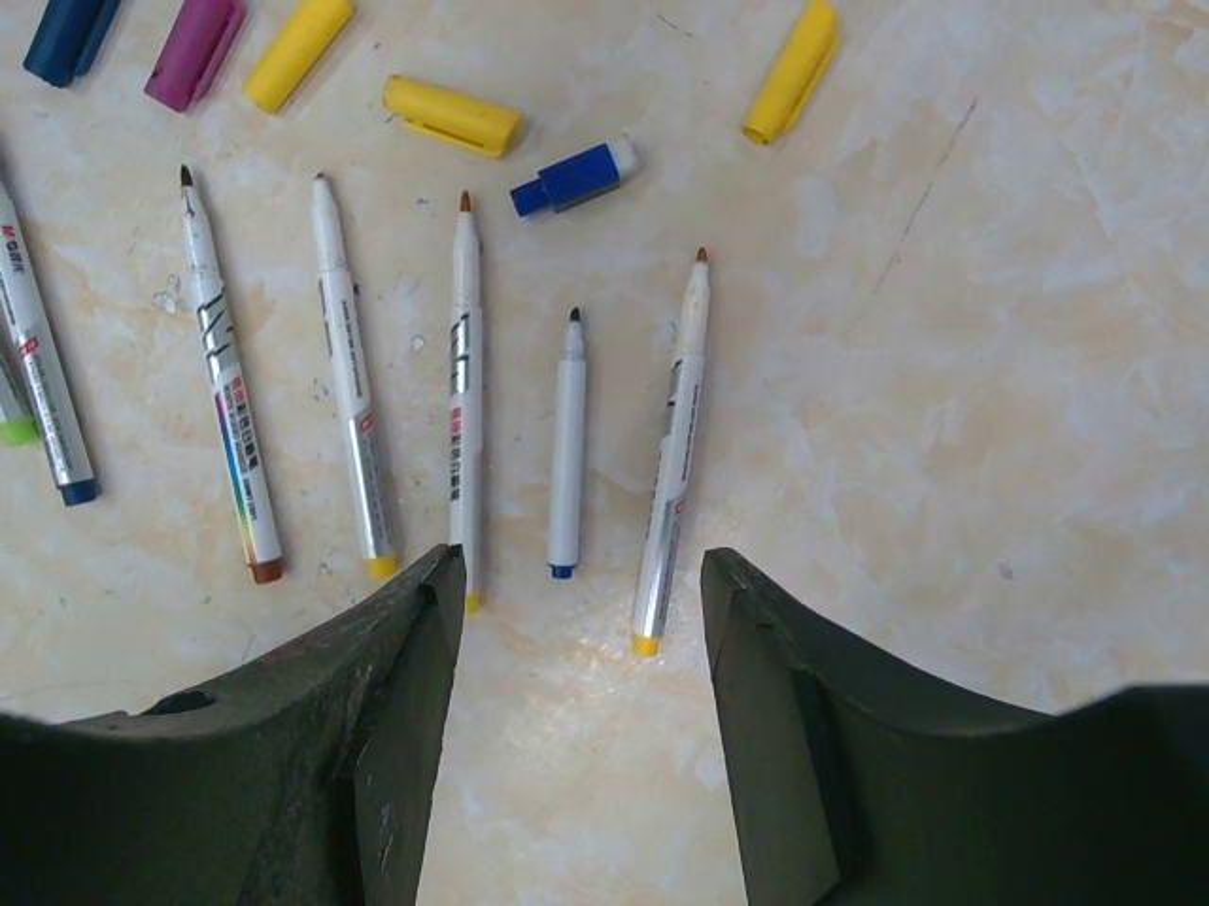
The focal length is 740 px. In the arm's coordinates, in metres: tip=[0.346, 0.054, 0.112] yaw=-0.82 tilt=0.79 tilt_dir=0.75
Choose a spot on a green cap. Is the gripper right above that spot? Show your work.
Green cap: pixel (19, 433)
Going straight down, the gripper lands at: (588, 494)
Error right in the picture ≈ -0.187 m
Error up in the picture ≈ 0.018 m
Picture right, in the arm's axes = (cos(yaw), sin(yaw)) = (cos(-0.82), sin(-0.82)) = (0.682, -0.731)
Picture up, in the arm's axes = (-sin(yaw), cos(yaw)) = (0.731, 0.682)
Move = error right × picture right + error up × picture up = -0.187 × (0.682, -0.731) + 0.018 × (0.731, 0.682) = (-0.114, 0.149) m
Goal = tip + move = (0.346, 0.054) + (-0.114, 0.149) = (0.232, 0.203) m
Distance to move = √((-0.114)² + 0.149²) = 0.188 m
Lined up (within 0.02 m)? 0.188 ≥ 0.02, so no
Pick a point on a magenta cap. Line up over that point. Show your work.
Magenta cap: pixel (203, 33)
Going straight down, the gripper lands at: (588, 494)
Error right in the picture ≈ -0.119 m
Error up in the picture ≈ 0.141 m
Picture right, in the arm's axes = (cos(yaw), sin(yaw)) = (cos(-0.82), sin(-0.82)) = (0.682, -0.731)
Picture up, in the arm's axes = (-sin(yaw), cos(yaw)) = (0.731, 0.682)
Move = error right × picture right + error up × picture up = -0.119 × (0.682, -0.731) + 0.141 × (0.731, 0.682) = (0.022, 0.183) m
Goal = tip + move = (0.346, 0.054) + (0.022, 0.183) = (0.368, 0.237) m
Distance to move = √(0.022² + 0.183²) = 0.184 m
Lined up already (within 0.02 m)? 0.184 ≥ 0.02, so no
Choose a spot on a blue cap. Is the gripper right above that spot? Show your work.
Blue cap: pixel (61, 29)
Going straight down, the gripper lands at: (588, 494)
Error right in the picture ≈ -0.161 m
Error up in the picture ≈ 0.142 m
Picture right, in the arm's axes = (cos(yaw), sin(yaw)) = (cos(-0.82), sin(-0.82)) = (0.682, -0.731)
Picture up, in the arm's axes = (-sin(yaw), cos(yaw)) = (0.731, 0.682)
Move = error right × picture right + error up × picture up = -0.161 × (0.682, -0.731) + 0.142 × (0.731, 0.682) = (-0.006, 0.215) m
Goal = tip + move = (0.346, 0.054) + (-0.006, 0.215) = (0.340, 0.269) m
Distance to move = √((-0.006)² + 0.215²) = 0.215 m
Lined up (within 0.02 m)? 0.215 ≥ 0.02, so no
